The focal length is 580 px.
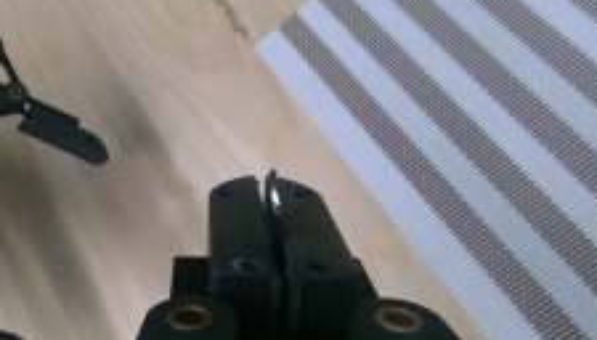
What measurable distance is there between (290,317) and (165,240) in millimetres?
202

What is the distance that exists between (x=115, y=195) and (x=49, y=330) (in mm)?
76

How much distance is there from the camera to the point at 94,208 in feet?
0.934

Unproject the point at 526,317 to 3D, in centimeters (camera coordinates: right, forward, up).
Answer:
(7.9, 21.9, -5.2)

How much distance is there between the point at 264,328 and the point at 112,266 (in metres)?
0.216

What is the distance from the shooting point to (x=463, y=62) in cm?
25.1

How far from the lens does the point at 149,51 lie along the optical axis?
0.988 feet

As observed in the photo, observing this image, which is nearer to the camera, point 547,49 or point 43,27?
point 547,49

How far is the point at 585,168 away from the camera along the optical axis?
8.95 inches

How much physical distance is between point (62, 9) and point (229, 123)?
142mm

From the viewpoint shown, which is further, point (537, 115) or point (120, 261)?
point (120, 261)

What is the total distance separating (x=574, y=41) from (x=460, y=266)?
97 millimetres

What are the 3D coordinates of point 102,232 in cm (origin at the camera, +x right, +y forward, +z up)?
(-9.9, 27.9, -3.2)

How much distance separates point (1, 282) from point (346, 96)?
0.670 feet

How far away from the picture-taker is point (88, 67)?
31.1 centimetres

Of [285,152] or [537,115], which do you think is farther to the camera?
[285,152]

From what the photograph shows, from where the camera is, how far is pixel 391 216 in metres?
0.242

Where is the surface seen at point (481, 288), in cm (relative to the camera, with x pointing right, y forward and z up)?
(6.6, 22.5, -4.4)

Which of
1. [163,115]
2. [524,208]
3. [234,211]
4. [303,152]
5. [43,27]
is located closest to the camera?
[234,211]

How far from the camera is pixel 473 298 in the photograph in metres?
0.225

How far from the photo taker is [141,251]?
0.270 meters

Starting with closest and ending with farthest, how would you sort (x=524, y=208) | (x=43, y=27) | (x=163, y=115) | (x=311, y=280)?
1. (x=311, y=280)
2. (x=524, y=208)
3. (x=163, y=115)
4. (x=43, y=27)

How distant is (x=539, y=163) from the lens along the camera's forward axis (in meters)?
0.232
